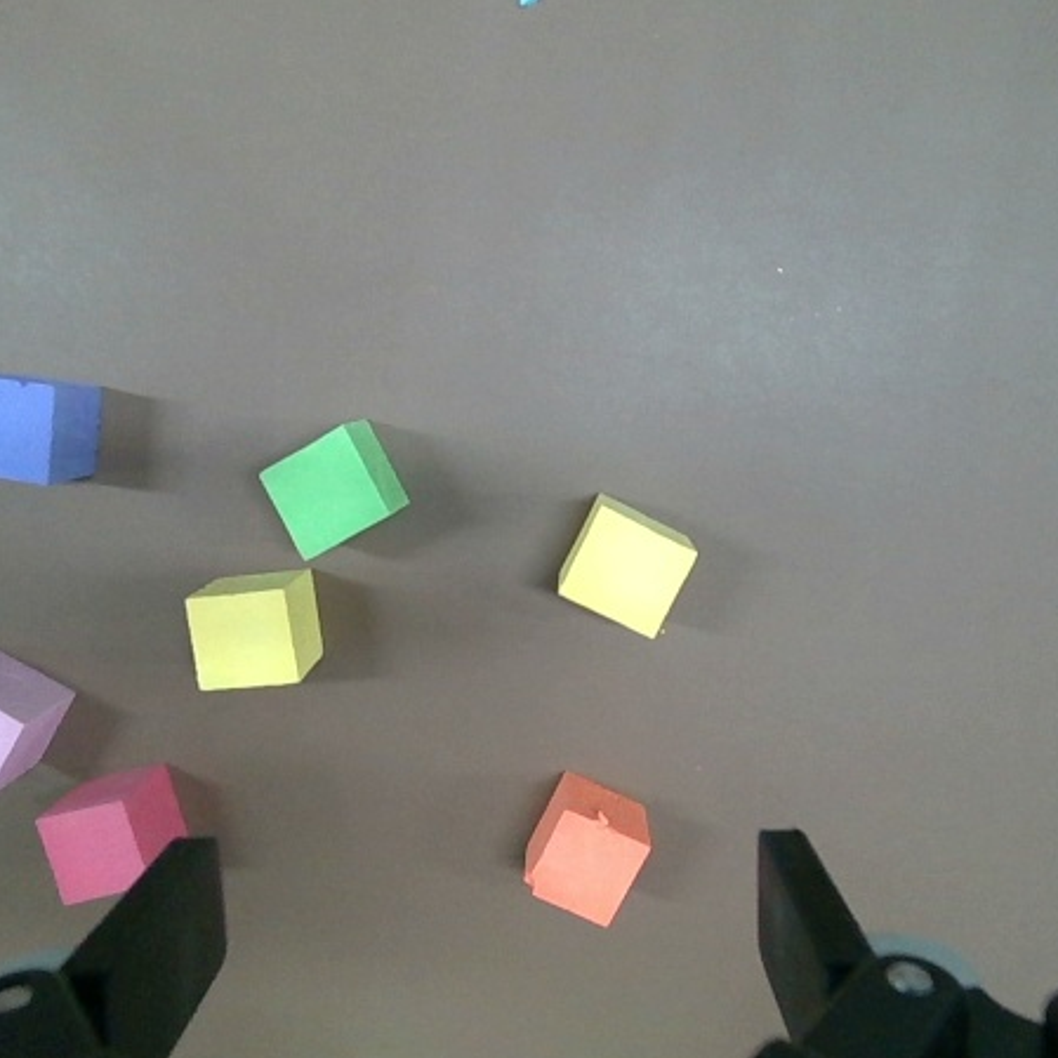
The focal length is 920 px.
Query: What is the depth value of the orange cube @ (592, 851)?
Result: Approximately 55.8 centimetres.
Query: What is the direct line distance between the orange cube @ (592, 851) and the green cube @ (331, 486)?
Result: Looks like 27.2 centimetres.
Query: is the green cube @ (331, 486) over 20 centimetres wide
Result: No
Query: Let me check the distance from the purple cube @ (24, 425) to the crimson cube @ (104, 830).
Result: Approximately 25.6 centimetres.
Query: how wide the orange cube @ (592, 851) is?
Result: Best guess: 6.8 centimetres.
